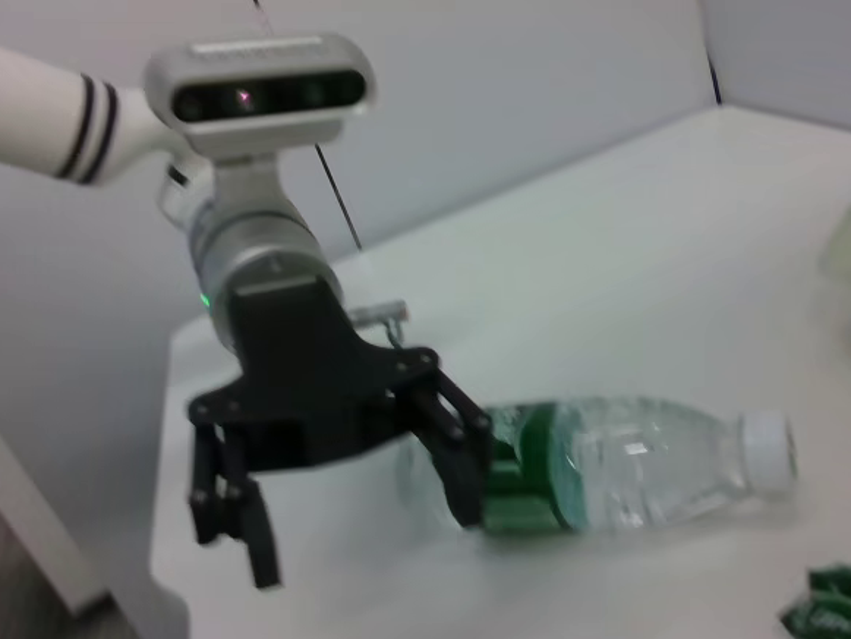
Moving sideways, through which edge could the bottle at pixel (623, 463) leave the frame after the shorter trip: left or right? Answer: right
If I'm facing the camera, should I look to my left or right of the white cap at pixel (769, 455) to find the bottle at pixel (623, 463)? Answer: right
